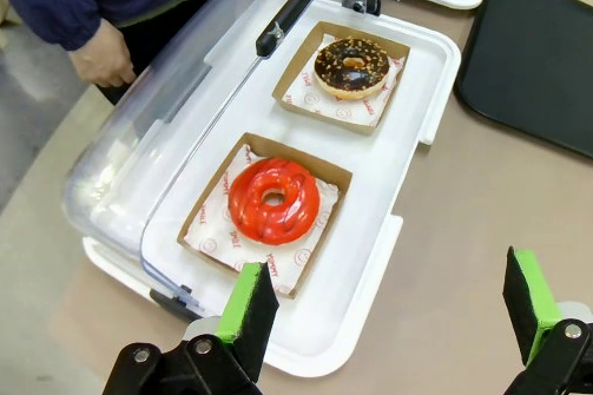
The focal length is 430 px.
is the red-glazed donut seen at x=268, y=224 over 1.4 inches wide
yes
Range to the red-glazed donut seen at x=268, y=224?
The red-glazed donut seen at x=268, y=224 lies at roughly 15.5 inches from the camera.
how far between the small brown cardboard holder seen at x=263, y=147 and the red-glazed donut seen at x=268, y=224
From the small brown cardboard holder seen at x=263, y=147 to the red-glazed donut seen at x=268, y=224 it is 3.7 inches.
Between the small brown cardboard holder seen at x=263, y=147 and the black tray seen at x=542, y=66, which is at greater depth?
Between the small brown cardboard holder seen at x=263, y=147 and the black tray seen at x=542, y=66, the object deeper in the scene is the black tray.
